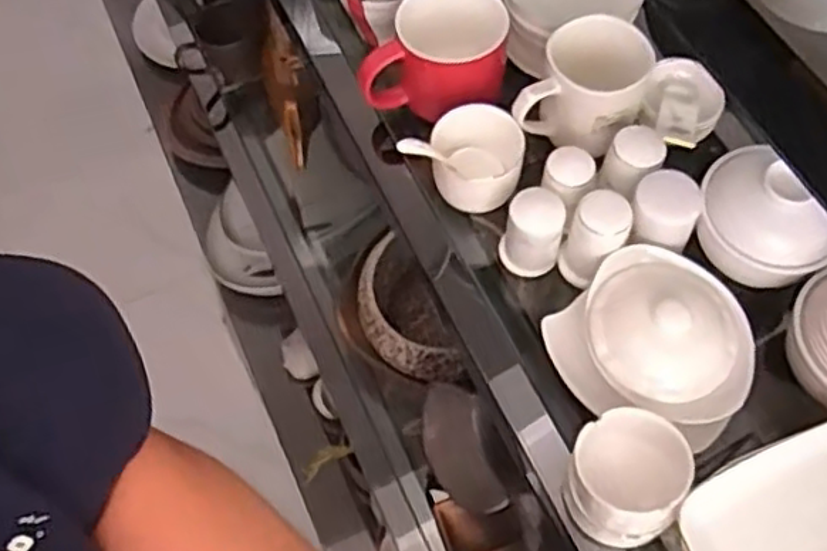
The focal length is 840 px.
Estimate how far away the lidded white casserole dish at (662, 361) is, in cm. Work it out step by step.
Endpoints: (583, 290), (734, 416)
True span ≈ 13.8 cm
Apparent span = √((734 − 583)² + (416 − 290)²) = 197 px
Depth = focal length × true span / apparent span = 840 × 13.8 / 197 = 58.8 cm
